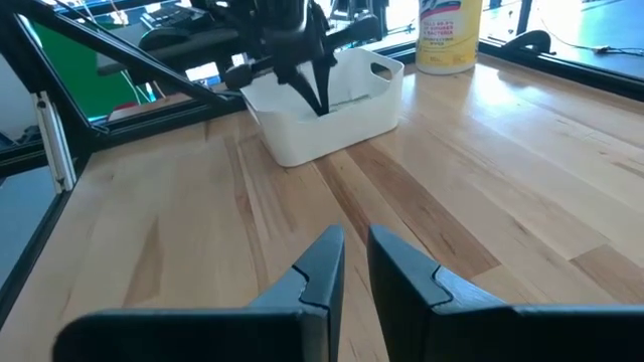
Horizontally, the white bin at (303, 136) is offset from the gripper to the left.
The remaining forward travel before the fingers are even with the white bin at (303, 136) is 28.2 cm.
